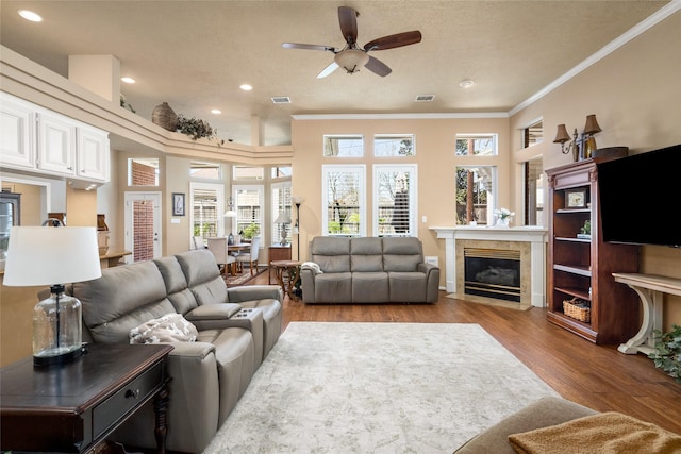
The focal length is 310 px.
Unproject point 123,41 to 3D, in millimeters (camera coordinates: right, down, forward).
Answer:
(-2464, -2107, 3570)

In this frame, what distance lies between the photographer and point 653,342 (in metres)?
3.09

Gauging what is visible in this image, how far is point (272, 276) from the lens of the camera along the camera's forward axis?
7289mm

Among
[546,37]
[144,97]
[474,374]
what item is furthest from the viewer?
[144,97]

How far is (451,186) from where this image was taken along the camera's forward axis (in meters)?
5.96

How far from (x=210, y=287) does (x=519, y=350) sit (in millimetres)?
3237

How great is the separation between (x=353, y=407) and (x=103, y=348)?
1.58 metres

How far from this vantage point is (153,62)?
4039 millimetres

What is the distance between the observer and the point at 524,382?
2574 millimetres

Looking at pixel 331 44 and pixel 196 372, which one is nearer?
pixel 196 372

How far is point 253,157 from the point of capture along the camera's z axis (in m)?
6.20

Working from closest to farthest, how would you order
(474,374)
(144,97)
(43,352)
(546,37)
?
1. (43,352)
2. (474,374)
3. (546,37)
4. (144,97)

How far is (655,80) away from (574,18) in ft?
3.34

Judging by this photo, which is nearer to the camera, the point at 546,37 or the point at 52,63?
the point at 546,37

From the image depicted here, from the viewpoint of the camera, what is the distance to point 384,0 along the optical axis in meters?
2.90

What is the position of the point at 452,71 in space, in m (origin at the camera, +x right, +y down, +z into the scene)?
(1.54, -2.13, 4.30)

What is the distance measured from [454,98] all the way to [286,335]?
14.9 ft

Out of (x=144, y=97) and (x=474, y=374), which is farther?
(x=144, y=97)

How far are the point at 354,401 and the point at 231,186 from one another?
788 cm

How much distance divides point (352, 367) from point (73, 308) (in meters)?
2.12

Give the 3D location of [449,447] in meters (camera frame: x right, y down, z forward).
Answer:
(0.63, 1.27, 1.81)

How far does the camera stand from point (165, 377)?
5.55 feet

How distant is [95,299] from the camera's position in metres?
1.87
